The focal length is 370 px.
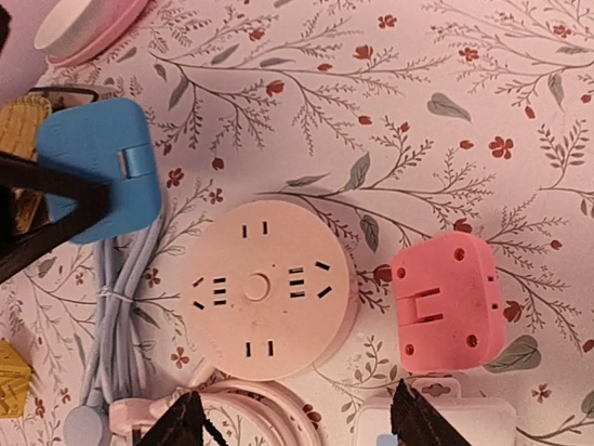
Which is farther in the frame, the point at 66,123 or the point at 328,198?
the point at 328,198

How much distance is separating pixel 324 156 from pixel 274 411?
0.163 m

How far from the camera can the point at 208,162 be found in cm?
27.0

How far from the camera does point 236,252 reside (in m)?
0.205

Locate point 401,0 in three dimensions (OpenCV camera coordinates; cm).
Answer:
(9.0, -19.0, 26.8)

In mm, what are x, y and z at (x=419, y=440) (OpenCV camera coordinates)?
(29, 51, 73)

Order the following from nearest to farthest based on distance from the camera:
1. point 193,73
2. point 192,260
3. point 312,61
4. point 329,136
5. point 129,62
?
point 192,260, point 329,136, point 312,61, point 193,73, point 129,62

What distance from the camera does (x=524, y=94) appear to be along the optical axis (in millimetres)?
209

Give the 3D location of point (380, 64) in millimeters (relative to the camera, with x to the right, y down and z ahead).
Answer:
(62, -117, 252)

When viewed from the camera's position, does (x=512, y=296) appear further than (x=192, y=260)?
No

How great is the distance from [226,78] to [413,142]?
0.169 metres

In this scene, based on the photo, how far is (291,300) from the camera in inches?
7.33

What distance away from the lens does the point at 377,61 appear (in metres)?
0.254

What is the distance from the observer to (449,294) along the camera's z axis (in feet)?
0.519

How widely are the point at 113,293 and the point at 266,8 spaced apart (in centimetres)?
28.7

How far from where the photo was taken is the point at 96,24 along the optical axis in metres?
0.349

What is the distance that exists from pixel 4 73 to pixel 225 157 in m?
0.498

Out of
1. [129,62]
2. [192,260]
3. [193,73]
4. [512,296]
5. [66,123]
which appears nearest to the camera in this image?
[66,123]

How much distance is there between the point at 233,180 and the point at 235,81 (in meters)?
0.094

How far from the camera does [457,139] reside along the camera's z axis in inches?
8.48

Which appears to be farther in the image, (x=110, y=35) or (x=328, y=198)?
(x=110, y=35)

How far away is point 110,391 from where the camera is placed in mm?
198

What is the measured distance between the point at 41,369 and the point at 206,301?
21.3cm
